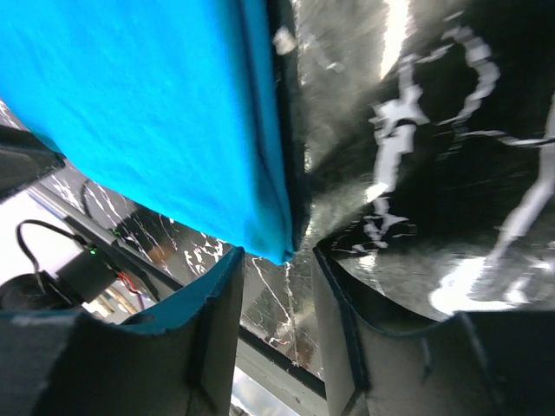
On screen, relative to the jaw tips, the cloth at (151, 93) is higher.
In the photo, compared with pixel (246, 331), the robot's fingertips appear higher.
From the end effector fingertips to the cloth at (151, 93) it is 8.5 cm.
